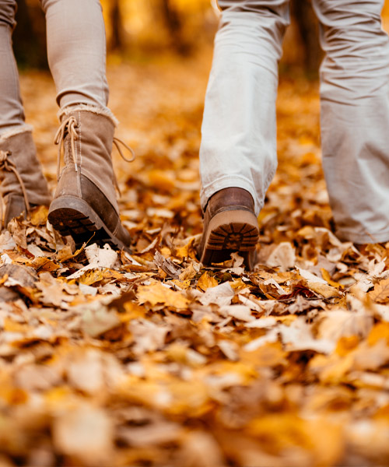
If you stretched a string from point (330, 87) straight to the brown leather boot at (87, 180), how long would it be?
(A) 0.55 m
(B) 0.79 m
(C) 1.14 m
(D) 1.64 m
(A)
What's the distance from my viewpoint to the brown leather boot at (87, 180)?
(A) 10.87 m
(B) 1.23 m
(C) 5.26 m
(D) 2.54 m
(B)
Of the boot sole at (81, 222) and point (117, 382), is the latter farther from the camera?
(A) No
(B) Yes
(A)
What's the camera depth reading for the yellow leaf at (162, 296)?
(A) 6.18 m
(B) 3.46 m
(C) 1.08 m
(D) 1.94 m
(C)
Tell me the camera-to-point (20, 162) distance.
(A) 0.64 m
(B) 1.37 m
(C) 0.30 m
(B)
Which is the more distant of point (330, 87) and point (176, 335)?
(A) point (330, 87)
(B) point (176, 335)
(A)
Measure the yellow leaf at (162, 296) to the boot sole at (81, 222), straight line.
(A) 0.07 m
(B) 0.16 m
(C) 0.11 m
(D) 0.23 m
(D)
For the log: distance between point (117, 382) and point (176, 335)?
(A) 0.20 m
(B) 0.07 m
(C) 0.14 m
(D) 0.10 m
(C)
